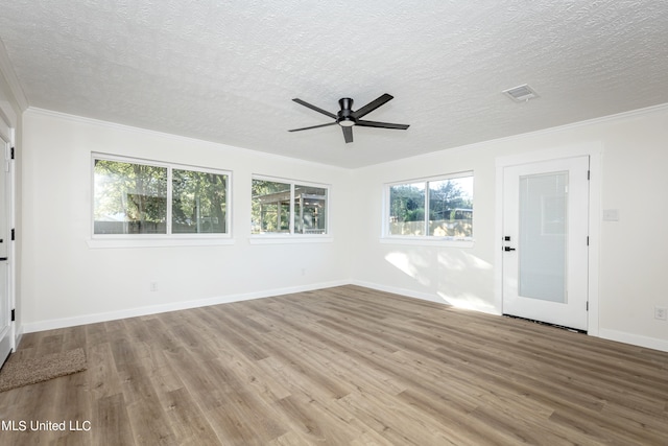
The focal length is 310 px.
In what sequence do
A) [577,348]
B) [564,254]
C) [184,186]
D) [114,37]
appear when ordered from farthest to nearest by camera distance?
1. [184,186]
2. [564,254]
3. [577,348]
4. [114,37]

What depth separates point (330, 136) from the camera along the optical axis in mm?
4367

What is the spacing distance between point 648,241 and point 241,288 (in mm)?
5217

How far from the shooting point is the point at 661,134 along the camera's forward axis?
3.26 m

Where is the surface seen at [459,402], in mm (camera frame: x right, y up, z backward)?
(875, -1248, -2188)

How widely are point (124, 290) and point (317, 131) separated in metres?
3.26

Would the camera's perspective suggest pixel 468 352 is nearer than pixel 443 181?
Yes

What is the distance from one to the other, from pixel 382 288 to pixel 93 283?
4.48m

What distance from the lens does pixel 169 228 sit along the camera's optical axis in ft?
14.7

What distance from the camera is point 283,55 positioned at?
239cm

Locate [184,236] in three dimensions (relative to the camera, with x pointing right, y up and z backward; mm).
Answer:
(-2176, -197, -4570)

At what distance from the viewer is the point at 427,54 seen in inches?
92.8

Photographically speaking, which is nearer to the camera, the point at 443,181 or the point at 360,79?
the point at 360,79

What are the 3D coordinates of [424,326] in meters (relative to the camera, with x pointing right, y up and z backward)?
(1.11, -1.27, -3.87)

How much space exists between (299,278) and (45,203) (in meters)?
3.70

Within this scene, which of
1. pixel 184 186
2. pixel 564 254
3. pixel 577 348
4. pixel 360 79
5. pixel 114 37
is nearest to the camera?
pixel 114 37

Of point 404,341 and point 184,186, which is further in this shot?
point 184,186

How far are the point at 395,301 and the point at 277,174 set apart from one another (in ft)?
9.73

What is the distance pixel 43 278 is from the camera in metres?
3.57

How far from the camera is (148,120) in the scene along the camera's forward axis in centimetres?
384

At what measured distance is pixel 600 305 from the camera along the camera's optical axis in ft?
11.8

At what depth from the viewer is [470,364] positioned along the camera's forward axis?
281 cm

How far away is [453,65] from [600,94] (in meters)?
1.62
